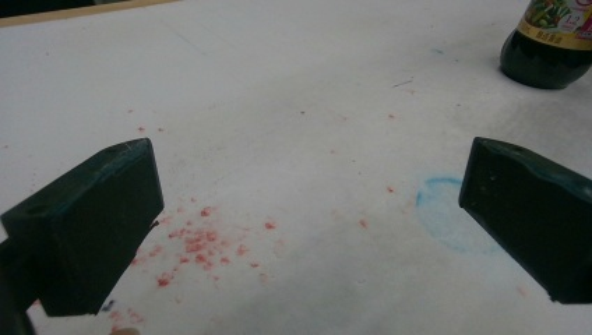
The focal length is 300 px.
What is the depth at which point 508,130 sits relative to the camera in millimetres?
282

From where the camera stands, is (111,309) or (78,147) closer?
(111,309)

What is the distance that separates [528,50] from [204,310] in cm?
39.3

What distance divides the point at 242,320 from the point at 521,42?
38.7cm

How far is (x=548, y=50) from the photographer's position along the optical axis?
1.019 ft

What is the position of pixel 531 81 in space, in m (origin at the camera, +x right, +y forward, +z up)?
(0.262, 0.335, 0.096)

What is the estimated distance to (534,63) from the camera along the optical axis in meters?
0.32

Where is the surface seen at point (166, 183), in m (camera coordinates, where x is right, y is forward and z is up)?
(-0.087, 0.203, -0.011)

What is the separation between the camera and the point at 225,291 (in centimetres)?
15.9

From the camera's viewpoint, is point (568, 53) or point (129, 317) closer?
point (129, 317)

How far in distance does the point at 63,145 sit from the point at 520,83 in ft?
1.49

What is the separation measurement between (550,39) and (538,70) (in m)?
0.03

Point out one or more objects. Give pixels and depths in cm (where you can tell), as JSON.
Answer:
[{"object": "faint blue ring stain", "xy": [447, 224]}, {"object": "bottle", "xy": [548, 48], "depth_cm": 30.9}]

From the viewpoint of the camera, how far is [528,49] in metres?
0.32

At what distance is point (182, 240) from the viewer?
175 millimetres

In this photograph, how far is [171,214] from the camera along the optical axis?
0.612 feet

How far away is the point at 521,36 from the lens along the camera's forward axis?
1.070ft
